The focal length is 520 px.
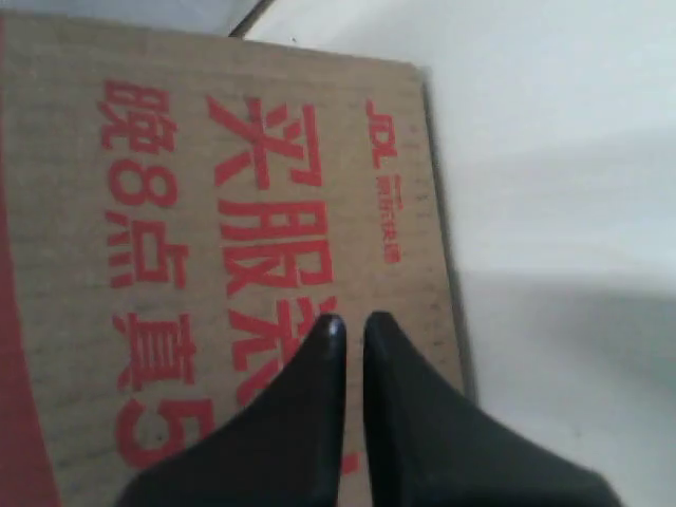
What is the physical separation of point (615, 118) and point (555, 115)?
1.9 cm

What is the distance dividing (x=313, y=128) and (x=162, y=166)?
0.166 ft

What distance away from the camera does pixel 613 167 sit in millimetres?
150

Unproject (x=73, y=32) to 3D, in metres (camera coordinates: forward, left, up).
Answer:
(0.130, 0.065, 0.050)

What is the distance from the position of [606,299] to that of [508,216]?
0.042 metres

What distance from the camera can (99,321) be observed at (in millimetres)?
123

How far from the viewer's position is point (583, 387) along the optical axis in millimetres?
158

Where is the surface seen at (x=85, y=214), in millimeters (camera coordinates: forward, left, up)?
(125, 60, 5)

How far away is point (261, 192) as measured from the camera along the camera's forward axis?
152 mm

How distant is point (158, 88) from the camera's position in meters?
0.140

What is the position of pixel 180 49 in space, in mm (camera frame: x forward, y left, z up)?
(145, 43, 51)

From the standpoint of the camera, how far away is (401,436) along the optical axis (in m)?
0.067

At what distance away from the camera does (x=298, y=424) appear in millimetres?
71

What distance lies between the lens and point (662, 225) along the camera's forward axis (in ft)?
0.459

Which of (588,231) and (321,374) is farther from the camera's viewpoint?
(588,231)

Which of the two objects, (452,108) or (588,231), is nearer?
(588,231)

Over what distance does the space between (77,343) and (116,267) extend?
0.063ft

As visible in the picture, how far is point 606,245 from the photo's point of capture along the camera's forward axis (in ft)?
0.499

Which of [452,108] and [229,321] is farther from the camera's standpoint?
[452,108]

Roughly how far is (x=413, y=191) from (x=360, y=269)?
0.038 m

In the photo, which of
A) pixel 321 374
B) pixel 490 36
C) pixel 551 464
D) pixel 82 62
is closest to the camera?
pixel 551 464

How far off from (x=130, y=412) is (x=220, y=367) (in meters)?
0.024

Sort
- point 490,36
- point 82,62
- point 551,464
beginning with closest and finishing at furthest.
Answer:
point 551,464 < point 82,62 < point 490,36
